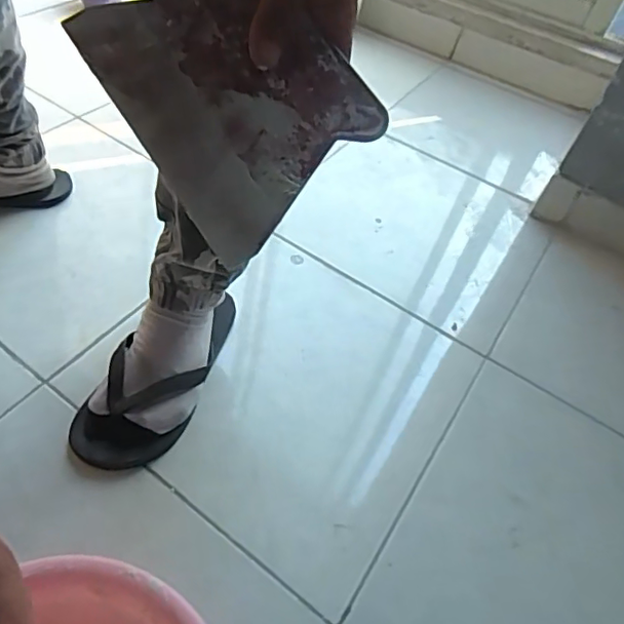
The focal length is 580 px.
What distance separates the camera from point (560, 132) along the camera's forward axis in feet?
4.32

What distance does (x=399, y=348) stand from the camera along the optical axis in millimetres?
795

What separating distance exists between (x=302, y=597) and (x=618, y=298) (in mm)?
678

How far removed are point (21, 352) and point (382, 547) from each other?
18.40 inches

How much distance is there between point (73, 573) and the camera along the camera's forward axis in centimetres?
47.6

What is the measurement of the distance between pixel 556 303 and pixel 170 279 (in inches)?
24.25

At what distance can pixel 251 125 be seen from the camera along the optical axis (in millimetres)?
305

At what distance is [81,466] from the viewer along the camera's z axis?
23.76 inches

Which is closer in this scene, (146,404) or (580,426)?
(146,404)

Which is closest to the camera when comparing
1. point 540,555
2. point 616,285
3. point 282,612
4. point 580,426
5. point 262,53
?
point 262,53

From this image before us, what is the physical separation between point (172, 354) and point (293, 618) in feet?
0.93

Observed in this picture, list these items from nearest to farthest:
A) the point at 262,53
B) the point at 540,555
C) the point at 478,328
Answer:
the point at 262,53
the point at 540,555
the point at 478,328

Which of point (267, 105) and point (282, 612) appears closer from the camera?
point (267, 105)

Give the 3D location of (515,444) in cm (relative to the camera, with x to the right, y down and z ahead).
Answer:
(24.0, 15.5, 74.2)

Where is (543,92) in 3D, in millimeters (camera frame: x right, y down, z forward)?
(525, -504, 1338)

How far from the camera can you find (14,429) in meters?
0.62

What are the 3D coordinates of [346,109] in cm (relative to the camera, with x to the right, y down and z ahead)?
(1.9, -11.3, 31.5)

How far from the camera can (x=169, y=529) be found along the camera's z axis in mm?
597

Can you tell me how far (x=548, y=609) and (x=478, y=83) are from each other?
1148 millimetres

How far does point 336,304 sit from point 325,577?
362 mm

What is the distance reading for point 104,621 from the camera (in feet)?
1.59

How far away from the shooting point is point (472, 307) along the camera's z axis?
89.0 centimetres

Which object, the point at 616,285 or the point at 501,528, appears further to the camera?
the point at 616,285
